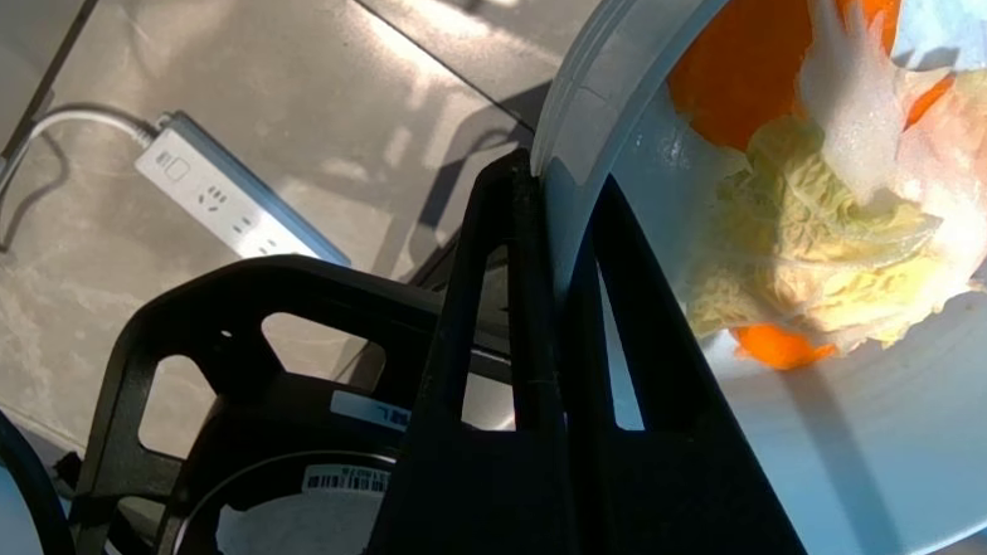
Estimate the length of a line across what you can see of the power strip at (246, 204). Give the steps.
Real size ≈ 6.4 cm
Edge pixels: (219, 237), (264, 183)
Apparent size = √((264 − 219)² + (237 − 183)²) = 70 px
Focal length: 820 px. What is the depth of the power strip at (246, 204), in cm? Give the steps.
Depth = focal length × real size ÷ apparent size = 820 × 6.4 ÷ 70 = 75.0 cm
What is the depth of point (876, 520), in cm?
19.3
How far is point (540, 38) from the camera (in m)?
0.674
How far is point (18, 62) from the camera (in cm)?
55.5
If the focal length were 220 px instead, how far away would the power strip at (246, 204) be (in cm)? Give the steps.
Depth = focal length × real size ÷ apparent size = 220 × 6.4 ÷ 70 = 20.1 cm
